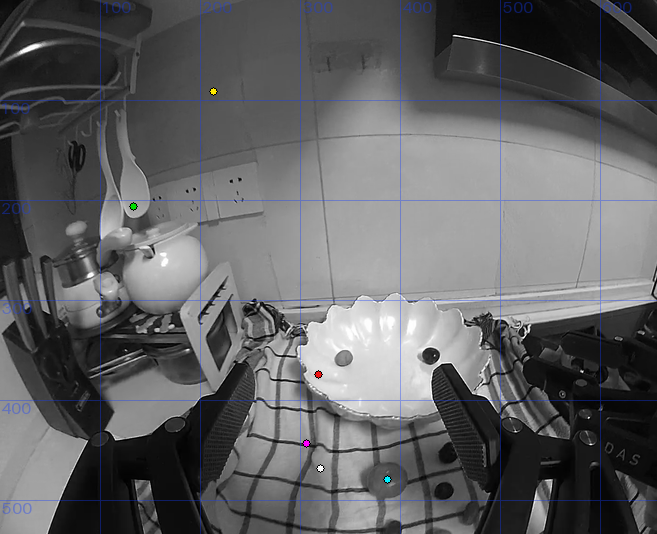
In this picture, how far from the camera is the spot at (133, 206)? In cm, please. 38.8cm
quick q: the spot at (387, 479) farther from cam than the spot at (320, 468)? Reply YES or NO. NO
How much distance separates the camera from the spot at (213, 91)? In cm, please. 40.9cm
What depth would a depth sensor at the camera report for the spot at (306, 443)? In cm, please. 32.5cm
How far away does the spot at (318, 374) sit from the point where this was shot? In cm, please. 39.5cm
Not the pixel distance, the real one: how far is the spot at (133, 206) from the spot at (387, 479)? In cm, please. 52.2cm
